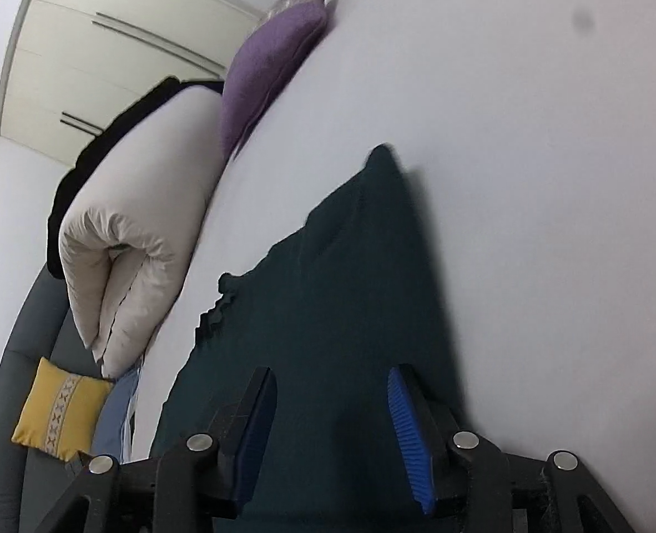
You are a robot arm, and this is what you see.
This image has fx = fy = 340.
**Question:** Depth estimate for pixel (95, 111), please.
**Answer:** 1.910m

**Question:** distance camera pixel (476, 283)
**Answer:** 0.131m

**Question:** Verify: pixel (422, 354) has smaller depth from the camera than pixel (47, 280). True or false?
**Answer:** true

